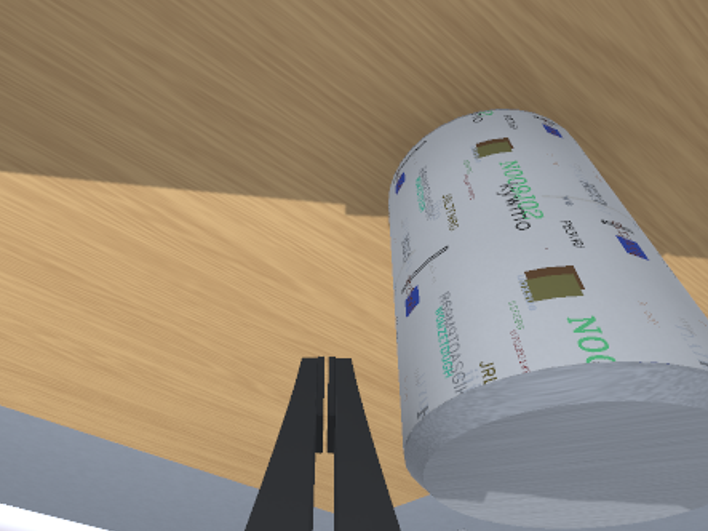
Give me the fingertip distance to the can @ (547, 338). Reply in plain English.
Answer:
2.2 in in a straight line.
up or down, gripper frame, gripper line to the spot at (147, 419), how far
Reply in plain English.
Answer:
Looks like 7.6 in down.
how far the spot at (686, 162) from gripper fingers
Reply in plain English.
Answer:
About 6.1 in from the spot at (686, 162).
How far does the TCP still need to travel forward to reach the level of the spot at (147, 419)? Reply in plain English.
Answer:
About 5.4 in.
